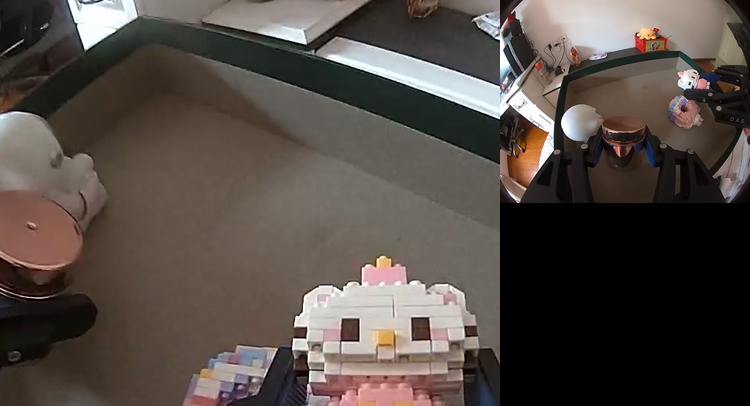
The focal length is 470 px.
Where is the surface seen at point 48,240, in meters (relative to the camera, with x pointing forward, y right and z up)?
(0.158, -0.073, -0.012)

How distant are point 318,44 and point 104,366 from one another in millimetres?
852

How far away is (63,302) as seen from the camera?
6.06 inches

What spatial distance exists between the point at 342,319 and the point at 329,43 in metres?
0.897

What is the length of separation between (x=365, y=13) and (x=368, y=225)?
3.065 ft

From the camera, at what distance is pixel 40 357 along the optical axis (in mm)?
144

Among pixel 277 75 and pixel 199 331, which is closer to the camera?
pixel 199 331

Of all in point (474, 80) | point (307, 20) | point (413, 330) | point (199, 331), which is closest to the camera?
point (413, 330)

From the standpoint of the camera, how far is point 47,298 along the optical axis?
15.1 centimetres

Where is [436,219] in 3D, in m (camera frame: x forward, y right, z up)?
(0.191, 0.080, -0.007)

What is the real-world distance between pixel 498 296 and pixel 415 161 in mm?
68

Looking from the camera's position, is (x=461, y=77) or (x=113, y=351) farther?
(x=461, y=77)

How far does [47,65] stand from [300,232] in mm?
2095

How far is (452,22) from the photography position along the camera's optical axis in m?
0.926

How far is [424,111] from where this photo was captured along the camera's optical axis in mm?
172

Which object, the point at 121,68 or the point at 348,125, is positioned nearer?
the point at 348,125

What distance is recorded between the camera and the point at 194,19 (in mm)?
1017

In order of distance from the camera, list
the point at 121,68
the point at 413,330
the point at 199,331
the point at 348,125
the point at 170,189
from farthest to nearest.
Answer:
1. the point at 121,68
2. the point at 170,189
3. the point at 348,125
4. the point at 199,331
5. the point at 413,330

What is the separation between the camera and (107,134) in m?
0.273

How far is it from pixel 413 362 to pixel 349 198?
0.402 feet

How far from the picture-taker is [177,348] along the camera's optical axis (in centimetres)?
17.4

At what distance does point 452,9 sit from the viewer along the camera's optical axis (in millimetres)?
979

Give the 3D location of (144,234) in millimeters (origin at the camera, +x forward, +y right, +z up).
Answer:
(216, -50, -13)
